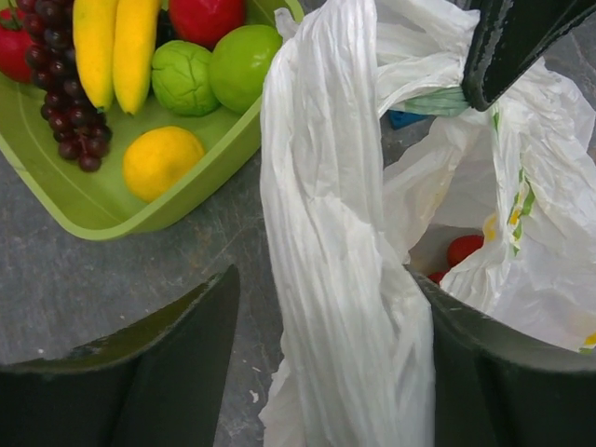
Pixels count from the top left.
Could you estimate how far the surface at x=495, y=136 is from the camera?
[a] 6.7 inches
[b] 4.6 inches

[b] 4.6 inches

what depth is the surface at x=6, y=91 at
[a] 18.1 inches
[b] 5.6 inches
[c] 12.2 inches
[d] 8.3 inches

[a] 18.1 inches

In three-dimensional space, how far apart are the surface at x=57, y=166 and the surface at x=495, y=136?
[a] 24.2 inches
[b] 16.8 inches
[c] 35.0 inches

[b] 16.8 inches

